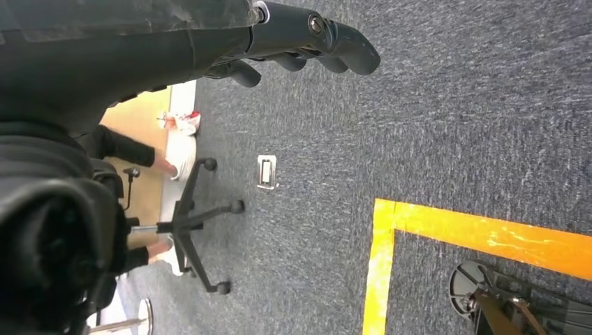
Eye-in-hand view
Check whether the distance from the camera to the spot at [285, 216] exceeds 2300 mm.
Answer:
nope
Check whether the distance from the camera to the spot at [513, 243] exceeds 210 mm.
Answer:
yep
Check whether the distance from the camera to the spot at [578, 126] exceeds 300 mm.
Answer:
yep
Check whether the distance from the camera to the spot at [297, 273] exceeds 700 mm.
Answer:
yep
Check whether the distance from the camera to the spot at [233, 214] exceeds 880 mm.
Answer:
yep
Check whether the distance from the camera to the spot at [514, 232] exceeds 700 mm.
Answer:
nope
